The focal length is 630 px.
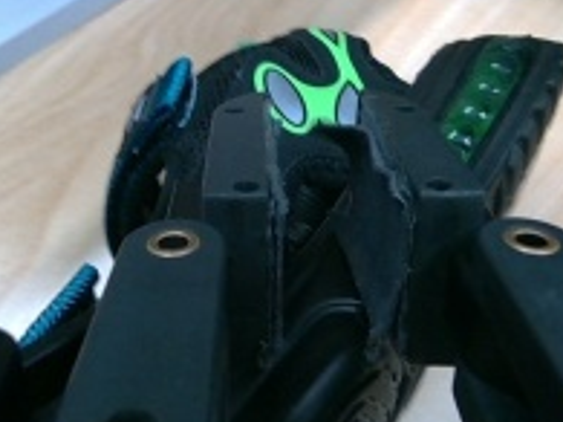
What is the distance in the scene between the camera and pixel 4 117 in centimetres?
21.0

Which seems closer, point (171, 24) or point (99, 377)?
point (99, 377)

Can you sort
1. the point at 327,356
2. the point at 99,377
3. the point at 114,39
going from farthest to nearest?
the point at 114,39 > the point at 327,356 > the point at 99,377

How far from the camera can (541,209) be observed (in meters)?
0.21

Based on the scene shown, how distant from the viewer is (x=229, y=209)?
0.08 m

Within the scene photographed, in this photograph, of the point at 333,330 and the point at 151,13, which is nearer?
the point at 333,330

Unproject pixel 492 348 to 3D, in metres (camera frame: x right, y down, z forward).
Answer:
(0.025, 0.016, 0.076)

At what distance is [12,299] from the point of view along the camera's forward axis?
178mm

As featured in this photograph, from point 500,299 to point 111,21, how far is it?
0.21 meters

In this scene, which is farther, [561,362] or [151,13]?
[151,13]

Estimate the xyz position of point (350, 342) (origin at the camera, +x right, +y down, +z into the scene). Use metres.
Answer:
(0.010, 0.019, 0.092)

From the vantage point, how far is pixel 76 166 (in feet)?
0.67

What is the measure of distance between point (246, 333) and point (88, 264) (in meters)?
0.10

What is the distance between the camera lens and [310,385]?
0.09 metres

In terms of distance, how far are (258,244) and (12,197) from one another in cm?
13.8

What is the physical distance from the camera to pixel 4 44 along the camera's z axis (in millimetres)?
215

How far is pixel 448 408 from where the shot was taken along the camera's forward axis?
0.17 m

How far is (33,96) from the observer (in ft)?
0.71

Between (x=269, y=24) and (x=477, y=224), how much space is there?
0.18 m

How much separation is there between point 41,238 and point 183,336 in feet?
0.46

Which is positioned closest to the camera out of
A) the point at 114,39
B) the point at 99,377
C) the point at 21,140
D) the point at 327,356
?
the point at 99,377

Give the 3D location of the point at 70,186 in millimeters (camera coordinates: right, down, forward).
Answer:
(-67, -8, 199)
